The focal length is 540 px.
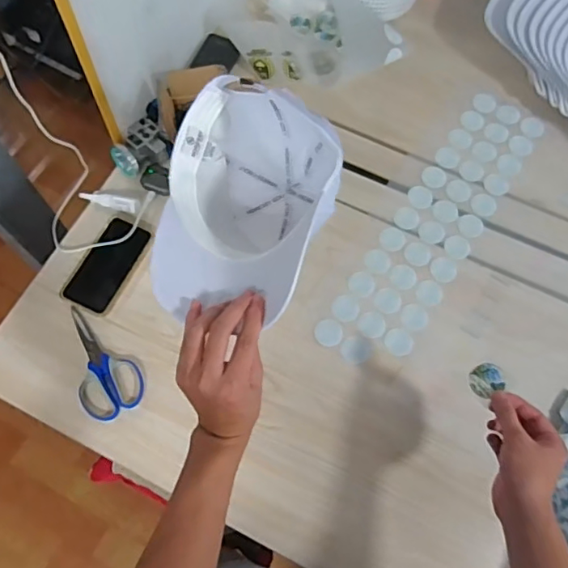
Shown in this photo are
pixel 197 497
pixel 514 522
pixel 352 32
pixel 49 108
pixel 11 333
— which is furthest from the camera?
pixel 49 108

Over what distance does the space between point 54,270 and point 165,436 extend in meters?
0.314

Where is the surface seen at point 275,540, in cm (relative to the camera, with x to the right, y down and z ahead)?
(-1.1, 34.1, 71.6)

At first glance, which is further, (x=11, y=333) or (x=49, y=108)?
(x=49, y=108)

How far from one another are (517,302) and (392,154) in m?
0.329

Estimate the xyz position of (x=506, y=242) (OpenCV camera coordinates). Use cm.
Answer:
(36.0, -6.8, 87.2)

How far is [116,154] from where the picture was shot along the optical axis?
34.67 inches

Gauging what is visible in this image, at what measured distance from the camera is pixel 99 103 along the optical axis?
31.69 inches

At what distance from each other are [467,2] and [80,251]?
0.880 m

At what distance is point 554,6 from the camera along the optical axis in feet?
2.860

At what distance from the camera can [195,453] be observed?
517 millimetres

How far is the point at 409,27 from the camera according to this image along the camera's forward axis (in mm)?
1051

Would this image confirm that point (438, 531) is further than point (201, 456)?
Yes

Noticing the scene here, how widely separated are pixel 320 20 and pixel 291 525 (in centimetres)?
88.5

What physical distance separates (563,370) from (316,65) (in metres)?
0.673

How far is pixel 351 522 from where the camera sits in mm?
722

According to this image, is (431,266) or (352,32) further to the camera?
(352,32)

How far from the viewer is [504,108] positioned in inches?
38.07

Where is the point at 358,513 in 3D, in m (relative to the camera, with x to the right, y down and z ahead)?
(0.101, 0.310, 0.726)

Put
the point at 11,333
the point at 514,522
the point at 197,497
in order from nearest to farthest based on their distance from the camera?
the point at 197,497 → the point at 514,522 → the point at 11,333

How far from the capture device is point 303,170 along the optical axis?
636mm

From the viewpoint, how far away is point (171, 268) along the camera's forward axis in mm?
546
